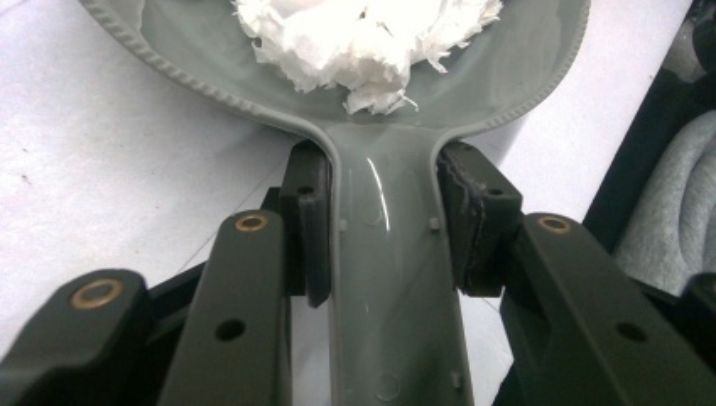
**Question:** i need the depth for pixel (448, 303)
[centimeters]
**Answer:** 7.8 cm.

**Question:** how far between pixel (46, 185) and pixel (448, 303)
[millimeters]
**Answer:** 113 mm.

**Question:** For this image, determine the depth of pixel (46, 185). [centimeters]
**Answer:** 10.2 cm.

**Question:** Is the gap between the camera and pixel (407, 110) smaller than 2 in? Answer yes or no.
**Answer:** No.

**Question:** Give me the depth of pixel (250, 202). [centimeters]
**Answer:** 11.6 cm.

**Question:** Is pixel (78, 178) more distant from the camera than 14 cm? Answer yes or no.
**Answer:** No.

